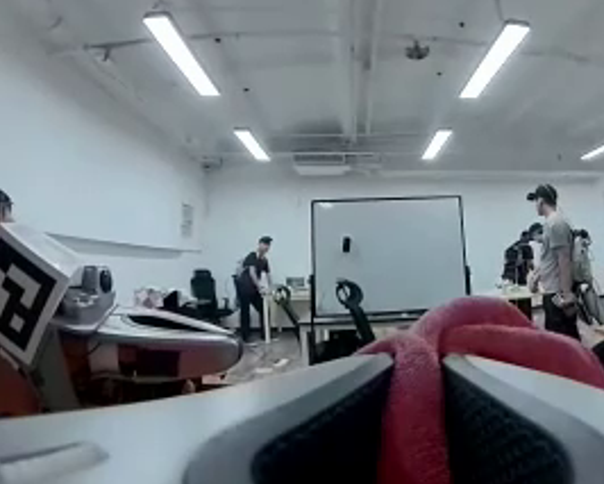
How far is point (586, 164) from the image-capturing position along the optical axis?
188.78 inches

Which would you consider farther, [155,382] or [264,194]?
[264,194]

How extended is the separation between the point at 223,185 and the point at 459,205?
4.84 metres

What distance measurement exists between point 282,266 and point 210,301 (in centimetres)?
143.6

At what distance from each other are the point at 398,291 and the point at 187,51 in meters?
2.57

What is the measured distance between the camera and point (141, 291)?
2.77m

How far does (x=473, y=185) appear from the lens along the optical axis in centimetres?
533.4

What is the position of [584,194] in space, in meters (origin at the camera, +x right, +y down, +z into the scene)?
(5.122, -0.774, 4.803)

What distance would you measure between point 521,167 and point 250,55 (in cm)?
480.7

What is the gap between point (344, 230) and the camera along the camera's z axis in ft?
8.94

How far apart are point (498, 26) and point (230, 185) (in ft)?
16.74

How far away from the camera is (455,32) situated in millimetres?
3039

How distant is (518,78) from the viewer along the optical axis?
359.8 cm

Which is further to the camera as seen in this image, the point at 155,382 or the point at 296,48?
the point at 296,48

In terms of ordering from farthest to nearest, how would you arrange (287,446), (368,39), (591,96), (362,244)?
(591,96), (368,39), (362,244), (287,446)

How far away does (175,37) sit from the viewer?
8.023 feet

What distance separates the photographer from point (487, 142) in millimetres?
5293

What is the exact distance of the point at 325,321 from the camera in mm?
2716

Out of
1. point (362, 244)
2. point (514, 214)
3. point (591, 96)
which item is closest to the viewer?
point (362, 244)

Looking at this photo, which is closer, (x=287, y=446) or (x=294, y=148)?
(x=287, y=446)

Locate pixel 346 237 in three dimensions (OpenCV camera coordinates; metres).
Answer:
(0.341, -0.033, 2.718)

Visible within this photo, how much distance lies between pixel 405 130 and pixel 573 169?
335.1 cm

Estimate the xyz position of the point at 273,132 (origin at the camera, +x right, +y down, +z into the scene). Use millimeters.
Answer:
(-533, -1815, 5786)
